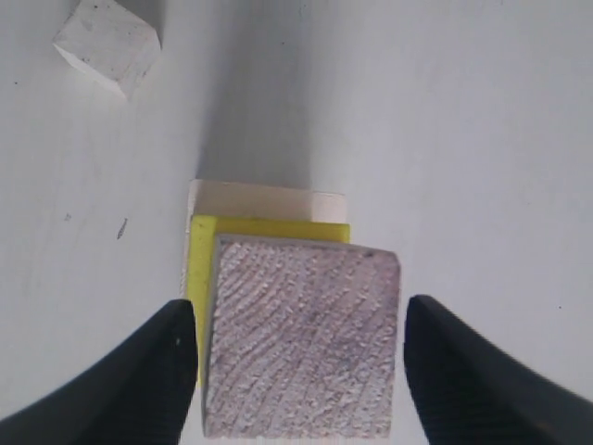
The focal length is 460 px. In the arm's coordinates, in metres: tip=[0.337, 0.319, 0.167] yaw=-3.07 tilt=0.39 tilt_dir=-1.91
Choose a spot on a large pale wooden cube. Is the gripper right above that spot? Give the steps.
Large pale wooden cube: at (104, 41)
Where the gripper would land: (301, 332)
Offset right in the picture ≈ -0.084 m
Offset up in the picture ≈ 0.122 m
Picture right, in the arm's axes = (cos(yaw), sin(yaw)) = (cos(-3.07), sin(-3.07)) = (-0.997, -0.072)
Picture up, in the arm's axes = (-sin(yaw), cos(yaw)) = (0.072, -0.997)
Move = offset right × picture right + offset up × picture up = -0.084 × (-0.997, -0.072) + 0.122 × (0.072, -0.997) = (0.093, -0.116) m
New position = tip + move = (0.337, 0.319) + (0.093, -0.116) = (0.430, 0.203) m
Distance to move = √(0.093² + (-0.116)²) = 0.149 m
Lined up (within 0.02 m)? 0.149 ≥ 0.02, so no
